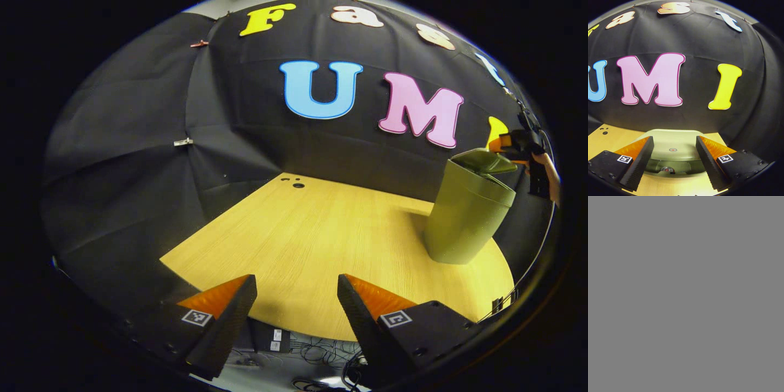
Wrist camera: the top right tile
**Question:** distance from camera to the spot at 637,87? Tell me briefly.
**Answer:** The spot at 637,87 sits 38.9 centimeters from the camera.

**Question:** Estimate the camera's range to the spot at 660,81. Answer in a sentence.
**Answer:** The spot at 660,81 appears at a camera distance of 39.5 centimeters.

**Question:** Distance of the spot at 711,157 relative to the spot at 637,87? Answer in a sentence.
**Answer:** The spot at 637,87 and the spot at 711,157 are 44.0 centimeters apart.

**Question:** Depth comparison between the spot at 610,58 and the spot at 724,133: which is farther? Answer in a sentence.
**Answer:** Comparing the spot at 724,133 and the spot at 610,58, the more distant object is the spot at 724,133.

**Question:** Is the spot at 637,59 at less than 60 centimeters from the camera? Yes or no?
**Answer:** Yes.

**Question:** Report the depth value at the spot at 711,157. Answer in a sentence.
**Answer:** In this image, the depth of the spot at 711,157 is roughly 7.6 centimeters.

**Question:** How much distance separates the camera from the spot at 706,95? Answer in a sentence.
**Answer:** The distance between the lens and the spot at 706,95 is 45.7 centimeters.

